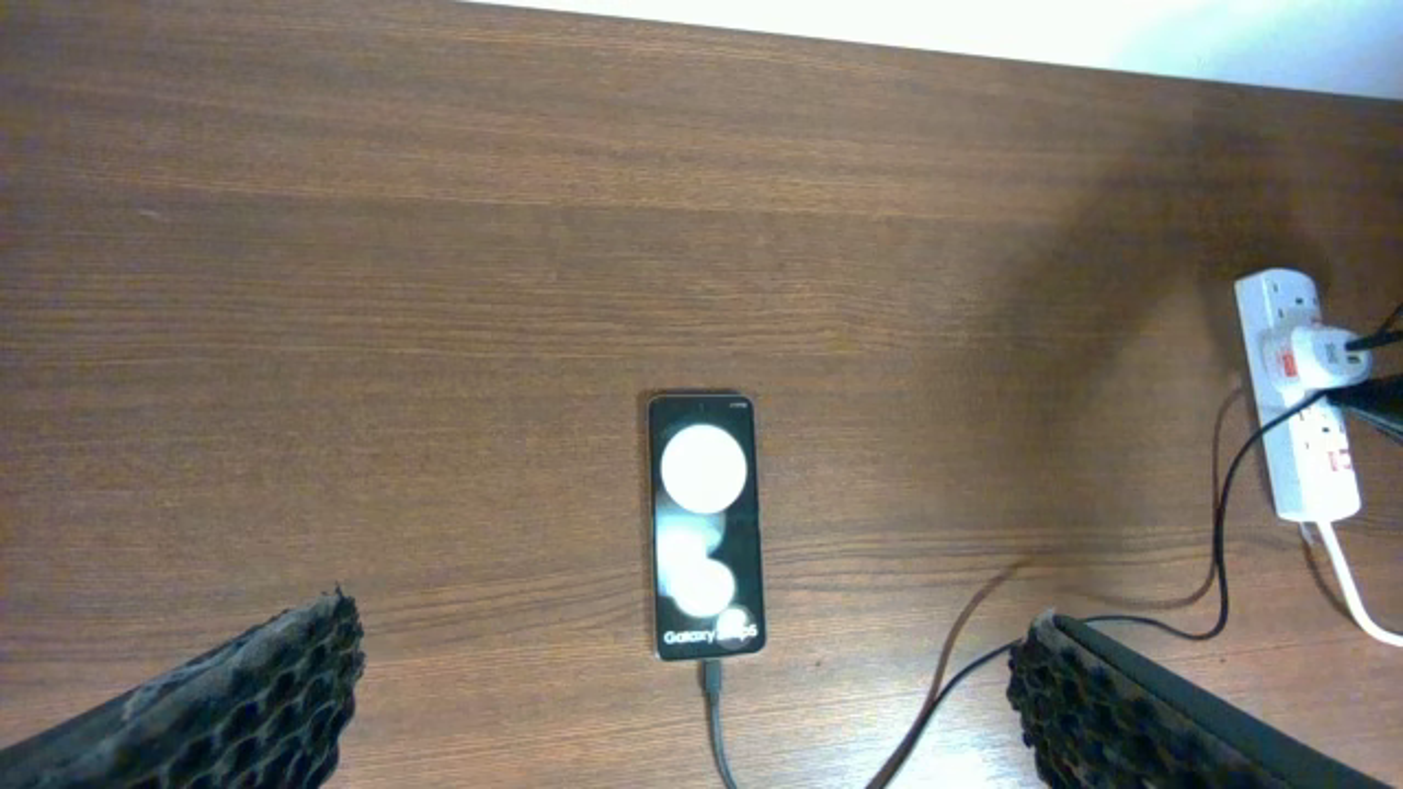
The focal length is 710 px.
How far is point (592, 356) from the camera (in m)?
0.47
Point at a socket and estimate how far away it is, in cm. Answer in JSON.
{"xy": [1279, 299], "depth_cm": 58.8}
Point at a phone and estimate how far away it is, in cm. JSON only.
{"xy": [709, 584], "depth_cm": 44.9}
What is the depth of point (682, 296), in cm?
48.9
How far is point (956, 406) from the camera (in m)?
0.52
